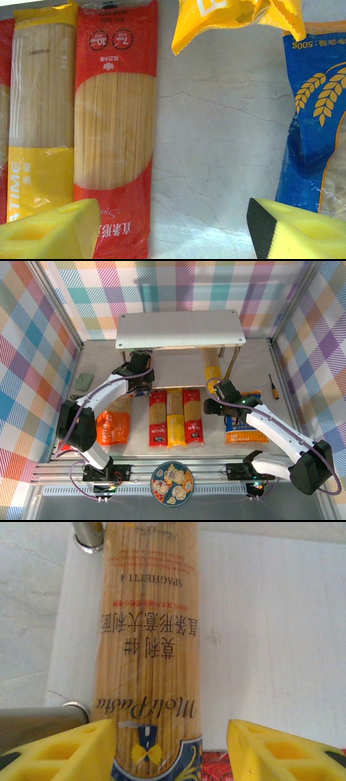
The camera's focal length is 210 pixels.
[request] How far left or right, up or down, and forward or back must the fingertips move to reach the blue bag at <313, 108>? I need it in inches.
[reply] 4.0 inches to the right, 0.8 inches up and 3.0 inches forward
